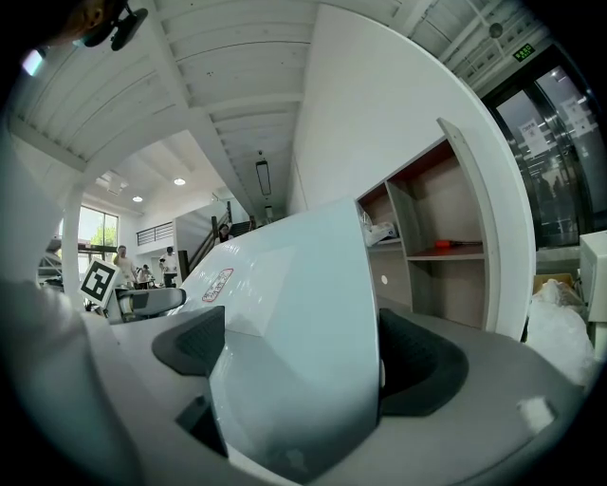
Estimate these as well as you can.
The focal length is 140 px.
Along the camera's viewing axis, the spot at (176, 198) is 5.59 m out.
In this image, the depth of the spot at (236, 117) is roughly 1.41 m.
Of the spot at (226, 212) and the spot at (285, 188), nearest the camera position is the spot at (285, 188).
The camera sees the spot at (184, 157) at a depth of 4.07 m.
The segment joining the spot at (417, 202) and the spot at (285, 188) has a length of 3.80 m.
The range from the camera to the spot at (417, 202) is 0.45 m.
The spot at (188, 172) has a depth from the camera of 4.95 m.
